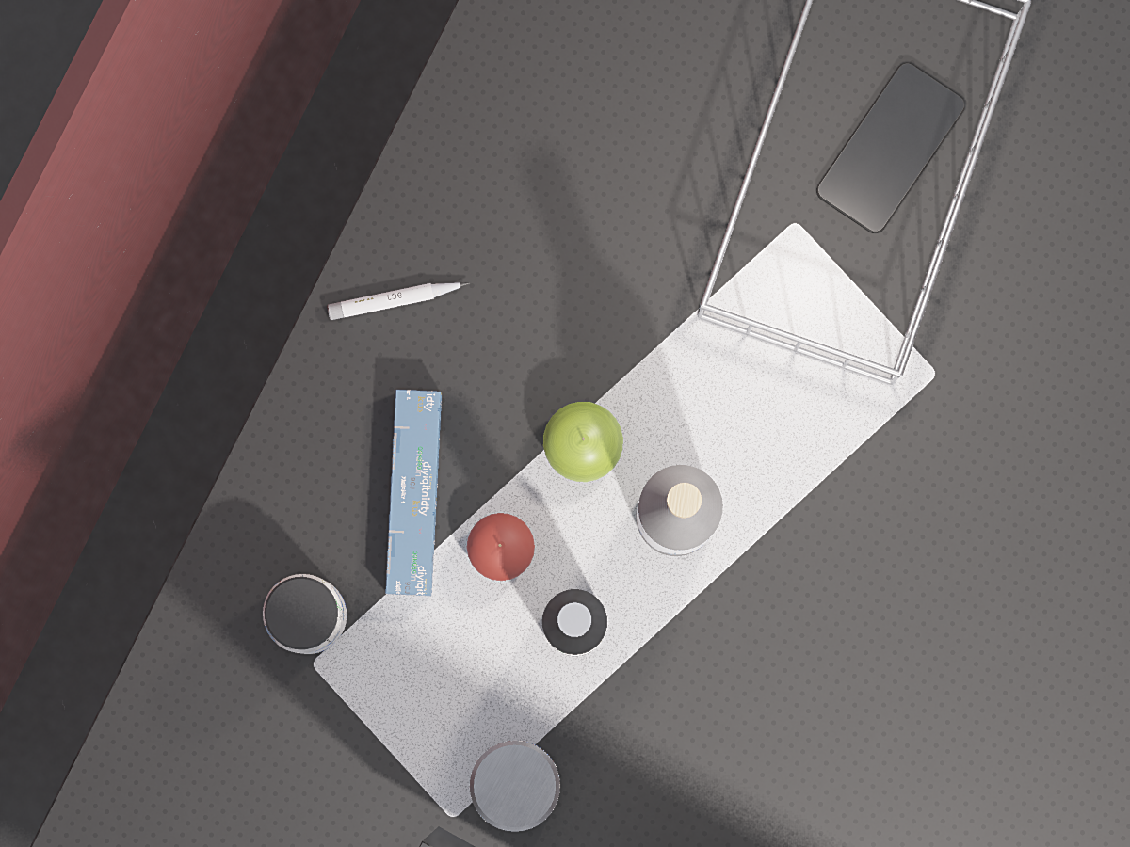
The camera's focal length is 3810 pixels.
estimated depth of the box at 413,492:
359 cm
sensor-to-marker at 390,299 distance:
363 cm
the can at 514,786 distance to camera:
358 cm
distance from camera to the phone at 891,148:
365 cm
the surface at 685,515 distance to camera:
333 cm
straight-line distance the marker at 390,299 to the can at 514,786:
48 cm
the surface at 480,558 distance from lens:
357 cm
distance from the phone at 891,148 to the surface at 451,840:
80 cm
